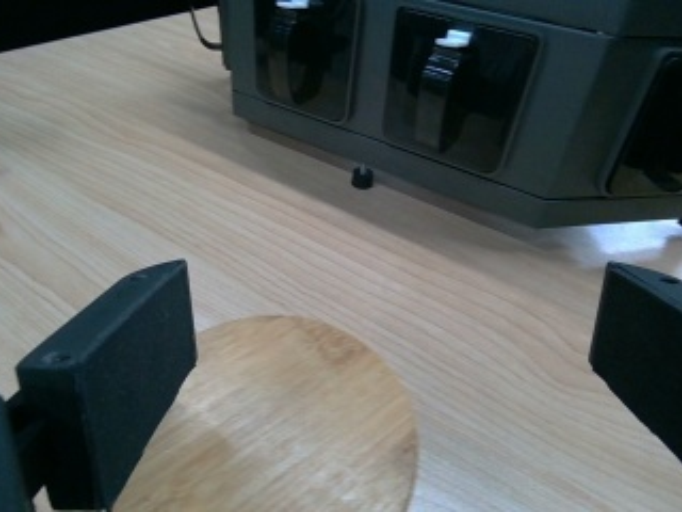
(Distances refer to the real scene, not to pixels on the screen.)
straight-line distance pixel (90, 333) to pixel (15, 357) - 190 millimeters
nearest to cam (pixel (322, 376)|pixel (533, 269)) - pixel (322, 376)
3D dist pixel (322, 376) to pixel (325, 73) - 242 millimeters
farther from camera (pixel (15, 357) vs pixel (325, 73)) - pixel (325, 73)
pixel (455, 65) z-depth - 237 millimeters
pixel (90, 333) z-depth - 68 millimeters
